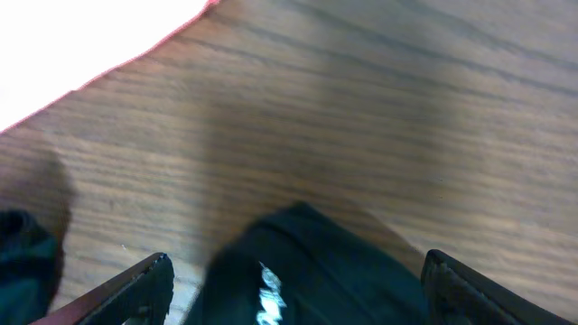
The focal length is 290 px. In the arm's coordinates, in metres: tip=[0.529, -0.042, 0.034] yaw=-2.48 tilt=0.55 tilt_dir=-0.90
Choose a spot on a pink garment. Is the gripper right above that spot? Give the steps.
Pink garment: pixel (69, 39)
Going straight down, the gripper lands at: (289, 245)
Gap right in the picture: about -0.102 m
Gap up in the picture: about 0.092 m
Picture right, in the arm's axes = (cos(yaw), sin(yaw)) = (cos(-2.48), sin(-2.48)) = (-0.789, -0.614)
Picture up, in the arm's axes = (-sin(yaw), cos(yaw)) = (0.614, -0.789)
Move = gap right * picture right + gap up * picture up = -0.102 * (-0.789, -0.614) + 0.092 * (0.614, -0.789) = (0.137, -0.010) m
Goal = tip + move = (0.529, -0.042) + (0.137, -0.010) = (0.666, -0.052) m
Distance to move = sqrt(0.137^2 + (-0.010)^2) = 0.137 m
Lined up (within 0.02 m)? 0.137 >= 0.02, so no
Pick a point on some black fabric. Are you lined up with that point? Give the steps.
Black fabric: pixel (348, 285)
Going straight down, the gripper lands at: (289, 245)
Gap right in the picture: about 0.026 m
Gap up in the picture: about -0.017 m
Picture right, in the arm's axes = (cos(yaw), sin(yaw)) = (cos(-2.48), sin(-2.48)) = (-0.789, -0.614)
Picture up, in the arm's axes = (-sin(yaw), cos(yaw)) = (0.614, -0.789)
Move = gap right * picture right + gap up * picture up = 0.026 * (-0.789, -0.614) + (-0.017) * (0.614, -0.789) = (-0.031, -0.003) m
Goal = tip + move = (0.529, -0.042) + (-0.031, -0.003) = (0.498, -0.045) m
Distance to move = sqrt((-0.031)^2 + (-0.003)^2) = 0.031 m
Lined up (within 0.02 m)? 0.031 >= 0.02, so no
